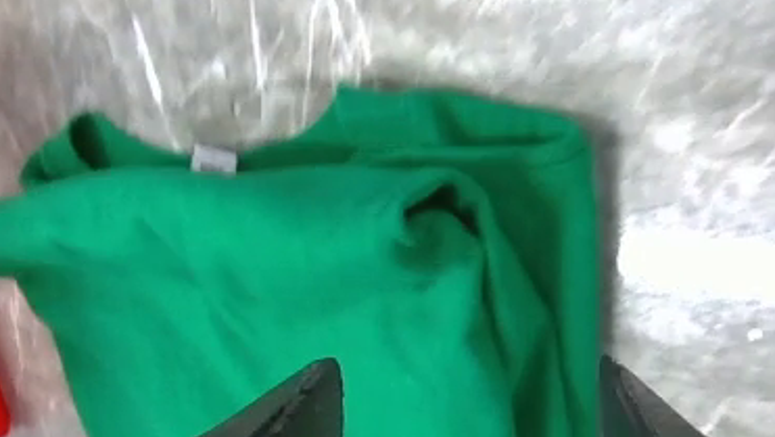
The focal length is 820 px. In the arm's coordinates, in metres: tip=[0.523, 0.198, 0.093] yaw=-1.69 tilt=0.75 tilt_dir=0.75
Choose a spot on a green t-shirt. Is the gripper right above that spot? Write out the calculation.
Green t-shirt: pixel (410, 239)
Where the gripper would land: (647, 252)
Gap right in the image ≈ -0.038 m
Gap up in the image ≈ 0.009 m
Image right, in the arm's axes = (cos(yaw), sin(yaw)) = (cos(-1.69), sin(-1.69)) = (-0.119, -0.993)
Image up, in the arm's axes = (-sin(yaw), cos(yaw)) = (0.993, -0.119)
Move = gap right × image right + gap up × image up = -0.038 × (-0.119, -0.993) + 0.009 × (0.993, -0.119) = (0.013, 0.037) m
Target = tip + move = (0.523, 0.198) + (0.013, 0.037) = (0.536, 0.235) m
Length of the move = √(0.013² + 0.037²) = 0.039 m
Lined up (within 0.02 m)? 0.039 ≥ 0.02, so no
